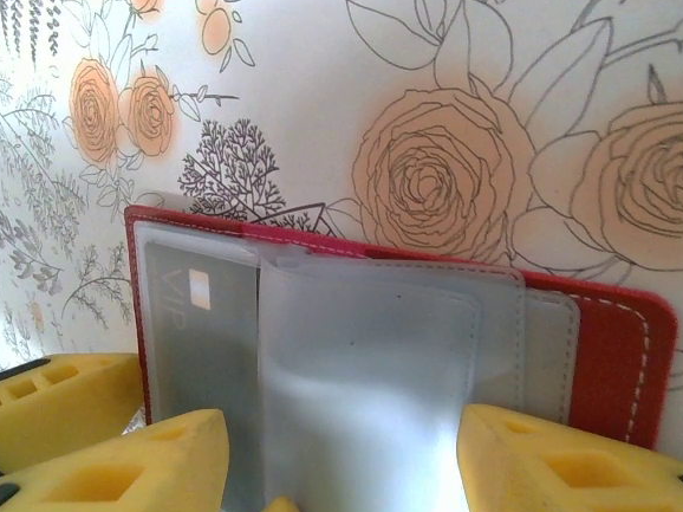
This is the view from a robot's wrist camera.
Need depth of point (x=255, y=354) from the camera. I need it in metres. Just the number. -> 0.121
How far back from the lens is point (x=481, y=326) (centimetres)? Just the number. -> 8.7
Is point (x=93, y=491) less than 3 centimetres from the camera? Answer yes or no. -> no
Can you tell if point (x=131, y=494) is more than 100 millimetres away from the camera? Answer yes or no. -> no
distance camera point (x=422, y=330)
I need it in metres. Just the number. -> 0.091
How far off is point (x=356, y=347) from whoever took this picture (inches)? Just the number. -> 3.9
